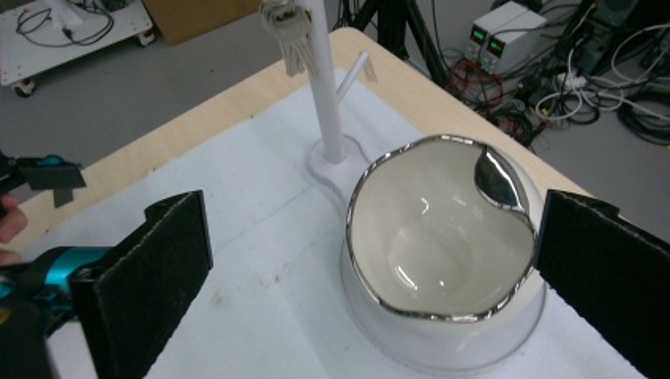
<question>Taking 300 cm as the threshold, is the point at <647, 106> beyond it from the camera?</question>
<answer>no</answer>
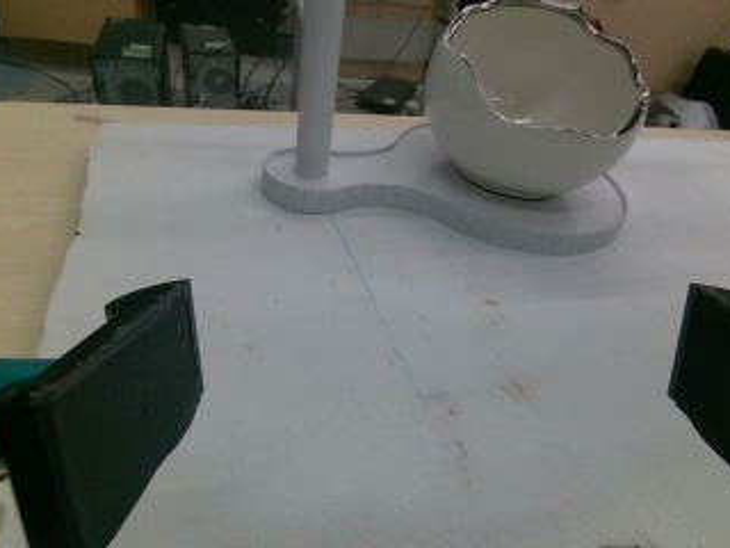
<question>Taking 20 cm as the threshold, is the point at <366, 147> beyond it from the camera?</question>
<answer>yes</answer>
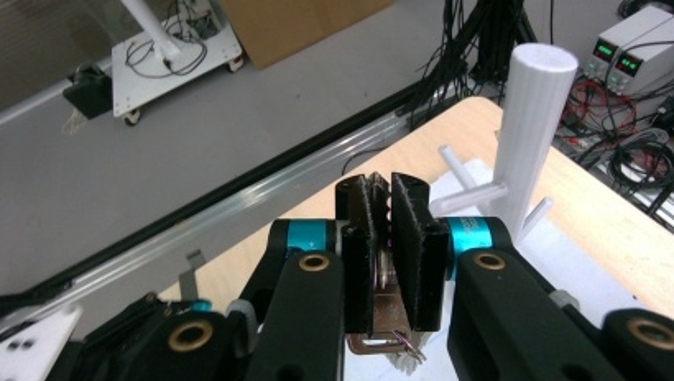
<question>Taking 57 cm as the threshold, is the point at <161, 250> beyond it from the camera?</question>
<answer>yes</answer>
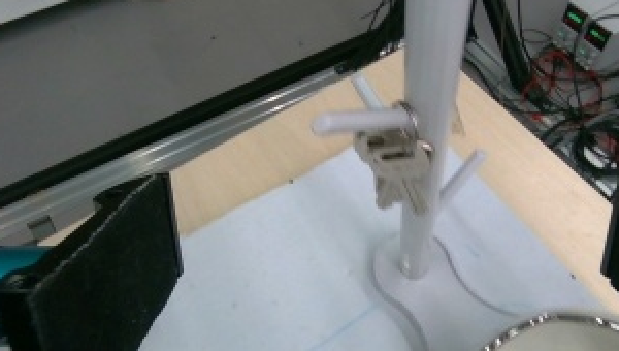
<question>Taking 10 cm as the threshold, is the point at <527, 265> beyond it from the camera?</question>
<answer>yes</answer>
